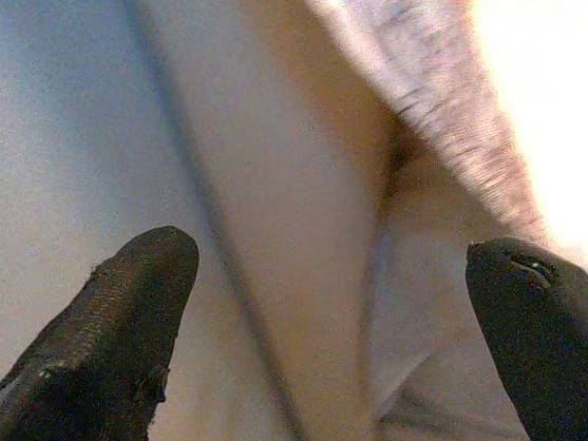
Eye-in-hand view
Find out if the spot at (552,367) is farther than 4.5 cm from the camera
Yes

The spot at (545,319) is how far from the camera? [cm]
~7.2 cm

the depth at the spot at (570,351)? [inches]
~2.6 in

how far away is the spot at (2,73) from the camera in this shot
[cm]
~26.4 cm

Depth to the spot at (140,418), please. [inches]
~2.9 in

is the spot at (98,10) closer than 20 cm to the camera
No

